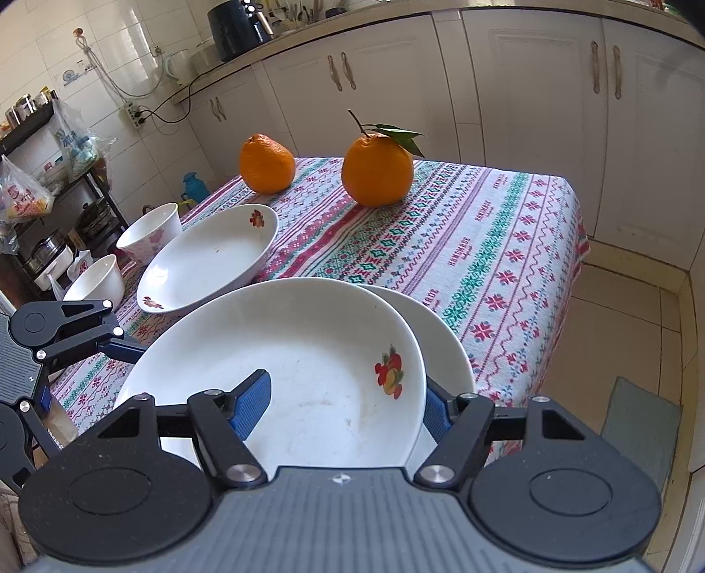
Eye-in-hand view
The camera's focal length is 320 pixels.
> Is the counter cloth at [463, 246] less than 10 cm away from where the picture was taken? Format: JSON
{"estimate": false}
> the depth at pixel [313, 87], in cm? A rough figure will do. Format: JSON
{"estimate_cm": 104}
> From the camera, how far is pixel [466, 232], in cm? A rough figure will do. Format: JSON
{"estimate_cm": 29}
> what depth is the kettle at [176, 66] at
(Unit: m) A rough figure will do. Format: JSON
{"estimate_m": 1.34}
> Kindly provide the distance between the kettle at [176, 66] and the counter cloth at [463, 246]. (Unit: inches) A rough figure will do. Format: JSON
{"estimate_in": 78}
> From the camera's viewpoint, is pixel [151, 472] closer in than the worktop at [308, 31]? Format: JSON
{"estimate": true}
